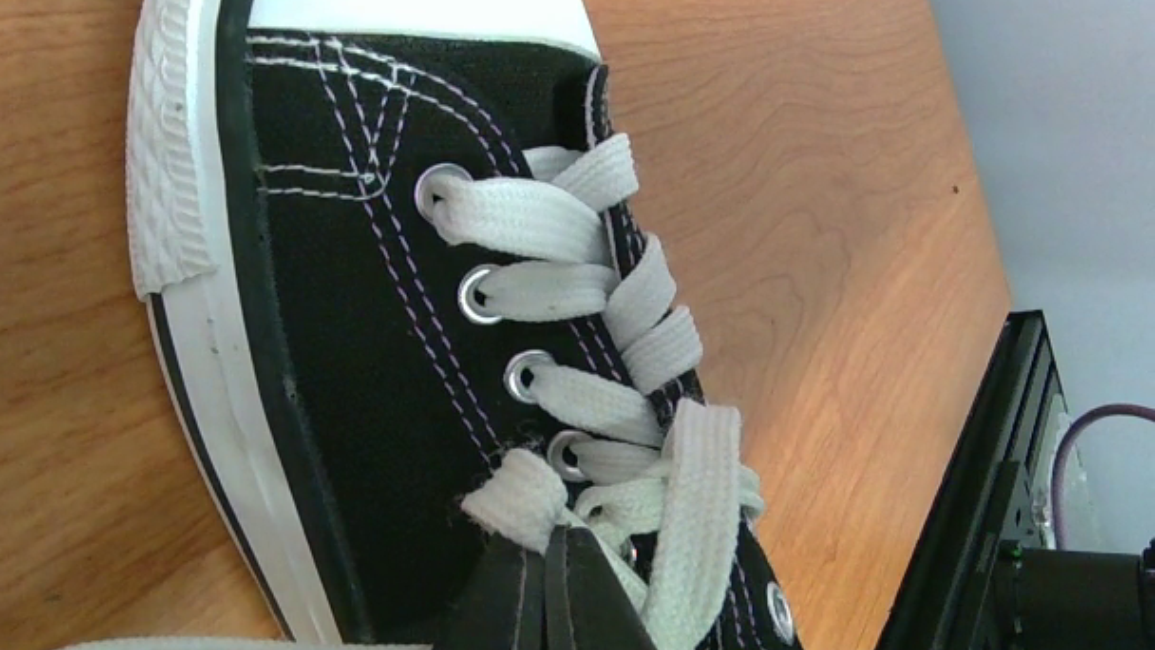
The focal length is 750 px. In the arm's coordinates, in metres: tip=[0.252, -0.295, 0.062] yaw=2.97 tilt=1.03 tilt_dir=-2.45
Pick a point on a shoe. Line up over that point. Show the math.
Shoe: at (401, 282)
Spot straight below the gripper: (427, 565)
Offset right in the picture ≈ -0.011 m
Offset up in the picture ≈ 0.041 m
Picture right, in the arm's axes = (cos(yaw), sin(yaw)) = (cos(2.97), sin(2.97)) = (-0.985, 0.171)
Picture up, in the arm's axes = (-sin(yaw), cos(yaw)) = (-0.171, -0.985)
Move = offset right * picture right + offset up * picture up = -0.011 * (-0.985, 0.171) + 0.041 * (-0.171, -0.985) = (0.004, -0.042) m
Goal = tip + move = (0.252, -0.295) + (0.004, -0.042) = (0.256, -0.337) m
Length of the move = sqrt(0.004^2 + (-0.042)^2) = 0.042 m
Lined up before the move (within 0.02 m)? 0.042 >= 0.02, so no
